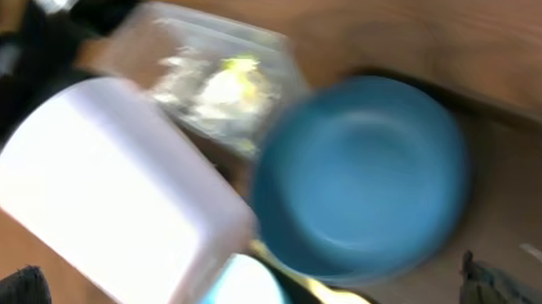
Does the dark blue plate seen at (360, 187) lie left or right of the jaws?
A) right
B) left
A) right
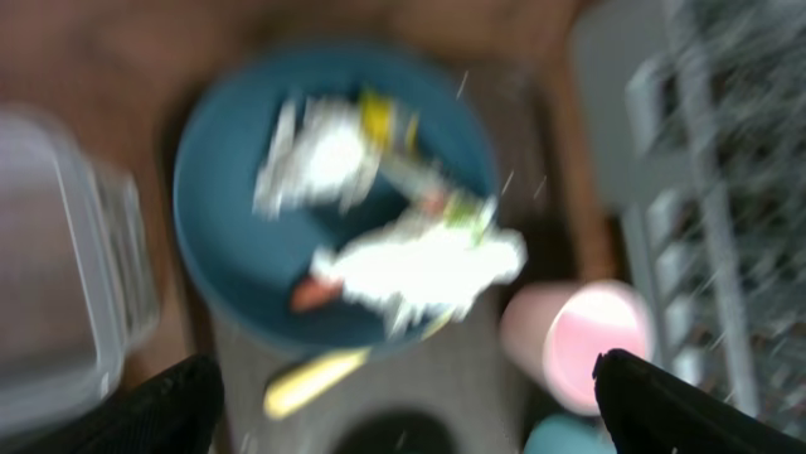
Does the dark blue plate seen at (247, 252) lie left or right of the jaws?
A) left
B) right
A) left
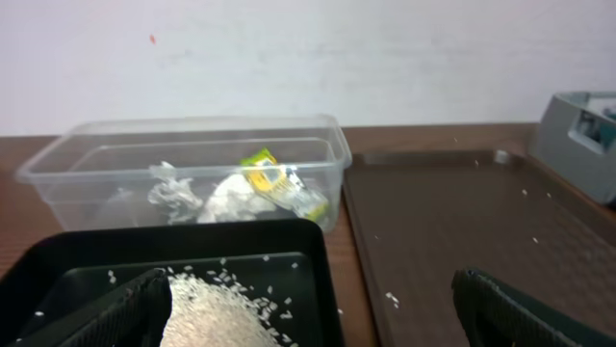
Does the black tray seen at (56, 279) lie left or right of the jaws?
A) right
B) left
B) left
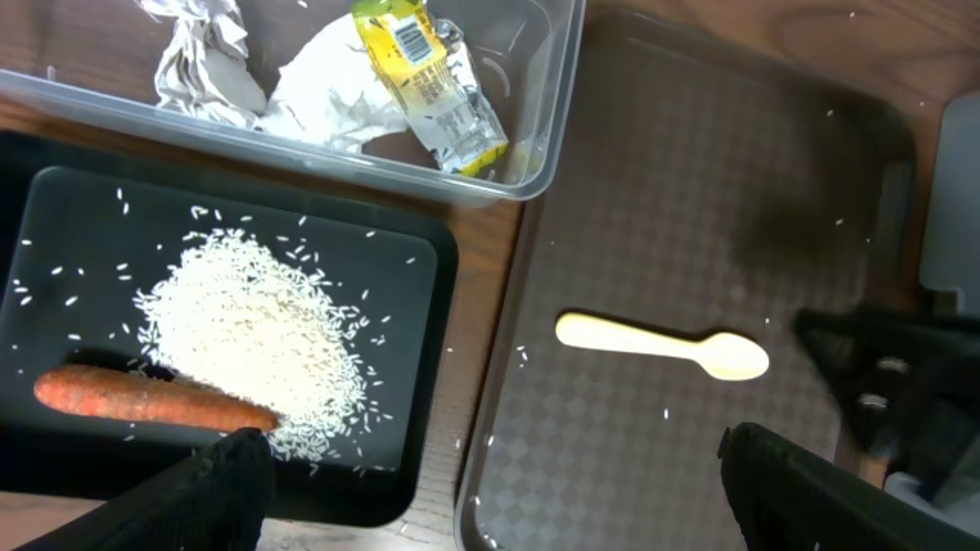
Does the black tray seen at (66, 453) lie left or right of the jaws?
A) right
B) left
B) left
